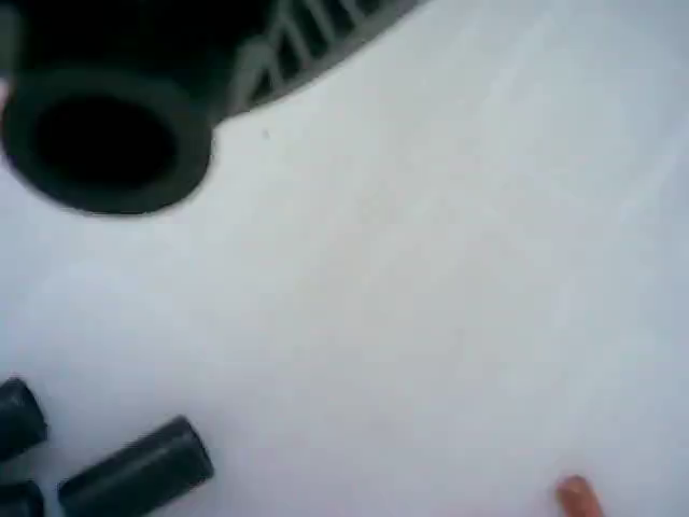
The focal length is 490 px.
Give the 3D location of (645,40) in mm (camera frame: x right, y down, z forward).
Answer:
(191, -131, 303)

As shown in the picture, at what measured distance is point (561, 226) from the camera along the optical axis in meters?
0.298

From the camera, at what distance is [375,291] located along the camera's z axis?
11.54 inches

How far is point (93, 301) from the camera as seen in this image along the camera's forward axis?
0.290m

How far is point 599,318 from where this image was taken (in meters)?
0.296

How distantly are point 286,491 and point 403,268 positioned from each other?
0.147 metres

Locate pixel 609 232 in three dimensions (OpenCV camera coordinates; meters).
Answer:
(0.165, -0.011, 0.298)

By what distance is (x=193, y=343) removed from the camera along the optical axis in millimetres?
290

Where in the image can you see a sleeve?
(108, 140)

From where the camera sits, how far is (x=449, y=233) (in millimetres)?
296

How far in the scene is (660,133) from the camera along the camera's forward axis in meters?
0.302

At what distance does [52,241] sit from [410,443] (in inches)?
9.55

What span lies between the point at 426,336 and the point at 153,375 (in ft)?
0.534

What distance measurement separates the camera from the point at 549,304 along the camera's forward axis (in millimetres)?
295

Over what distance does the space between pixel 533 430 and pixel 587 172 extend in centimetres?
15.8
